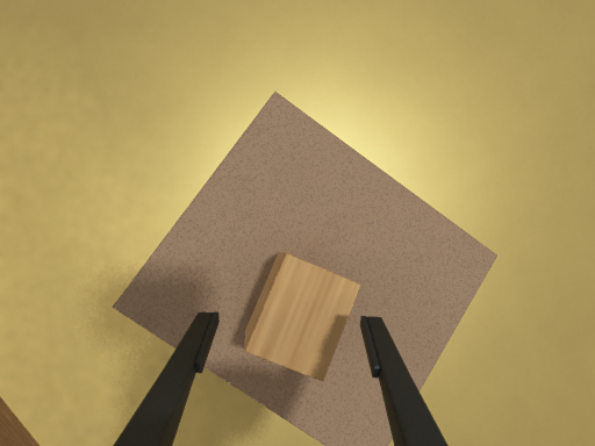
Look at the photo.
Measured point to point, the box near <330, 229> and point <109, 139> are 17 centimeters apart.
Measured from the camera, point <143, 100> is 25 centimeters away.
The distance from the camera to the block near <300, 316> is 17 centimeters.
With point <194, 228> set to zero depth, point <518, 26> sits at 9 centimeters.
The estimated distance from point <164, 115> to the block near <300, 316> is 18 centimeters.
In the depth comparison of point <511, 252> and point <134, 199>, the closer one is point <134, 199>.
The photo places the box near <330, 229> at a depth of 22 centimeters.
